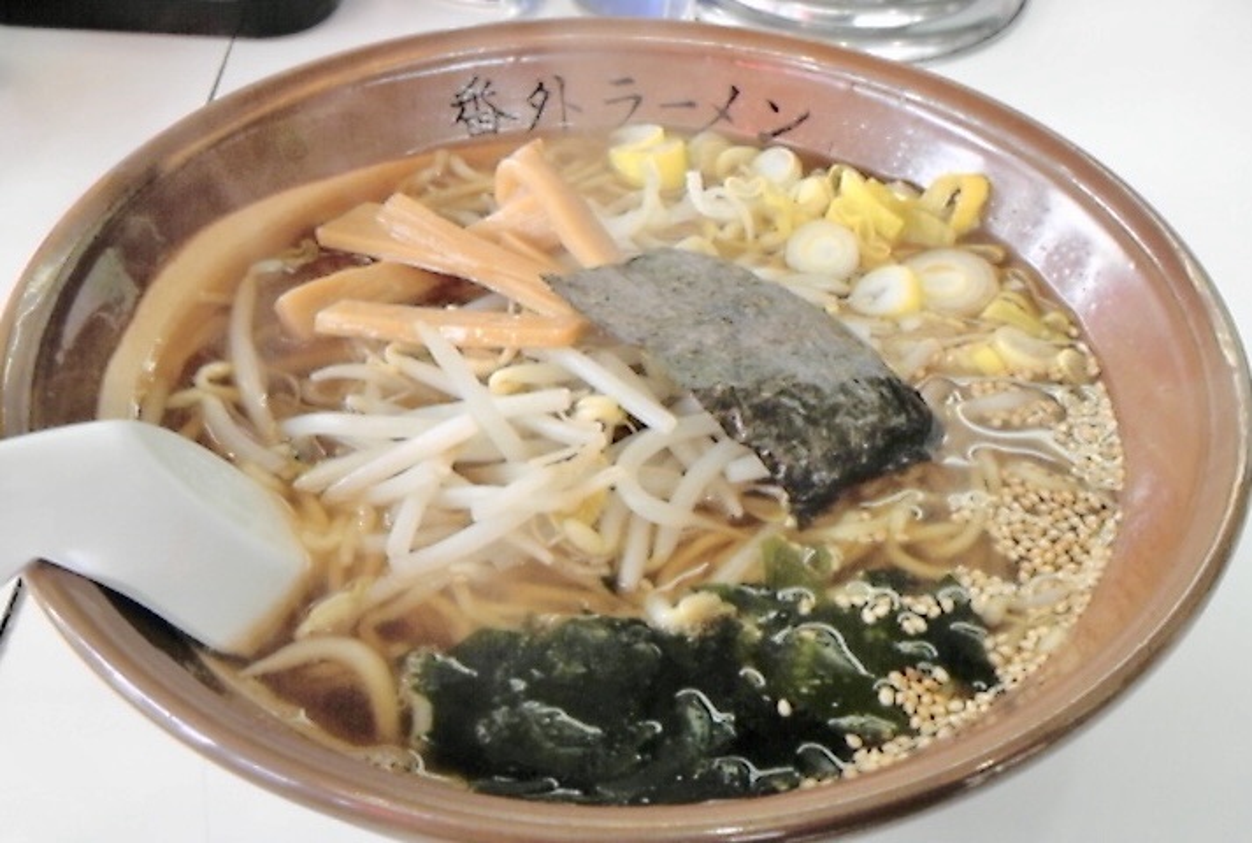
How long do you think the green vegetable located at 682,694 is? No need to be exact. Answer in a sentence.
The span of the green vegetable located at 682,694 along its longest direction is 4 inches.
